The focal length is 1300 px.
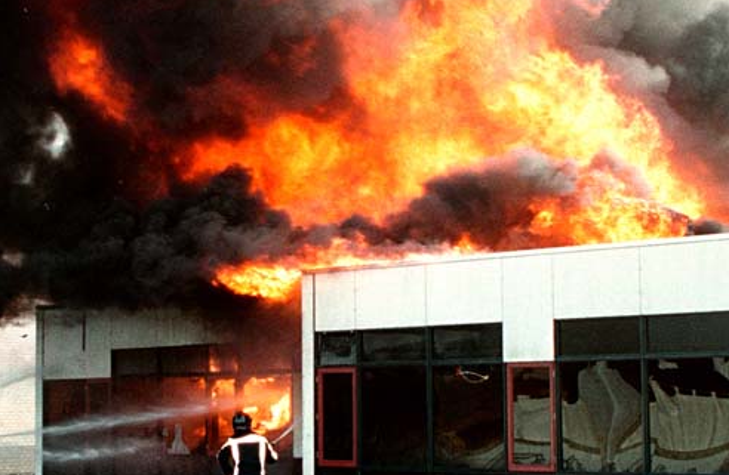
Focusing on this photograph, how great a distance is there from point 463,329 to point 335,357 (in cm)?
197

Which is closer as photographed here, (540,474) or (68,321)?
(540,474)

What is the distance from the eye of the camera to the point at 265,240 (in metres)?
18.4

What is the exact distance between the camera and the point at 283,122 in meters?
20.6

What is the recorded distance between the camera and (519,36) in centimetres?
2136

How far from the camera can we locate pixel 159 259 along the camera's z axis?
19060mm

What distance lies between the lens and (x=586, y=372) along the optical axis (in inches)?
607

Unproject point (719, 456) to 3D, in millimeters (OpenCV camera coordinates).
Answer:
(3899, 2416, 14566)

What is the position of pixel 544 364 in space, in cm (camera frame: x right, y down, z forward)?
(214, 152, 1565)

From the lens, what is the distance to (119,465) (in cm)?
2142

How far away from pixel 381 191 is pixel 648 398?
6630mm

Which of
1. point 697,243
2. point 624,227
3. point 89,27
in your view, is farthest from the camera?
point 89,27

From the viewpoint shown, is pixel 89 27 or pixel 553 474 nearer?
pixel 553 474

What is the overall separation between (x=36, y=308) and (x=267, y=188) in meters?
5.39

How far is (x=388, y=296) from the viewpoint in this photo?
55.3ft

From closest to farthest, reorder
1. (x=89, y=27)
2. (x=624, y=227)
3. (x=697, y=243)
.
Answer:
(x=697, y=243), (x=624, y=227), (x=89, y=27)

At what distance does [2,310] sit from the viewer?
857 inches

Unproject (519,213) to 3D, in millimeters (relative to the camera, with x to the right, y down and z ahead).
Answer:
(2252, -345, 19162)

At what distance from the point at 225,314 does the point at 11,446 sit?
52.9ft

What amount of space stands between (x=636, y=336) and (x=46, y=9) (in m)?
12.5

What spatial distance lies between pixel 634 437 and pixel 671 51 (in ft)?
44.5

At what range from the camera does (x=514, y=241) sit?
62.9 ft

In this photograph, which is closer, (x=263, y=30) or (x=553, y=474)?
(x=553, y=474)
